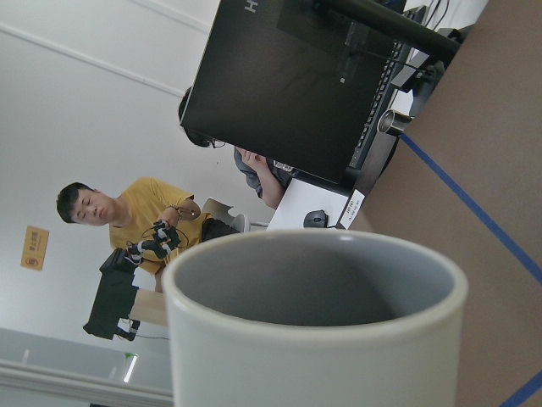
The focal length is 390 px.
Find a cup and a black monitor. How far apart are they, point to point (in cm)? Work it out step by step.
Cup: pixel (313, 340), depth ≈ 8.0 cm
Black monitor: pixel (296, 76), depth ≈ 68.3 cm
Difference in the image plane ≈ 24.9 cm
Depth difference = 68.3 - 8.0 = 60.3 cm
Distance = √(difference in the image plane² + depth difference²) = √(24.9² + 60.3²) = 65.2 cm
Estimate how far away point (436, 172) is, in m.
0.547
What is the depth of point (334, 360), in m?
0.081
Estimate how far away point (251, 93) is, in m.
0.665
